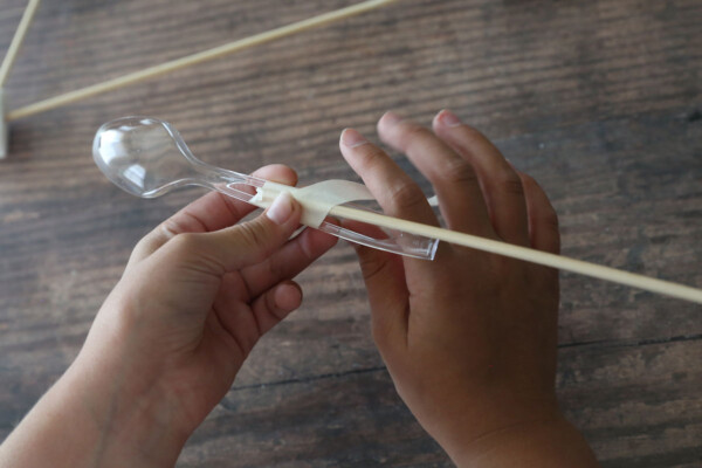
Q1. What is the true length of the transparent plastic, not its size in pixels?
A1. About 15.0 cm

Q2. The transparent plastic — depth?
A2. About 38.8 cm

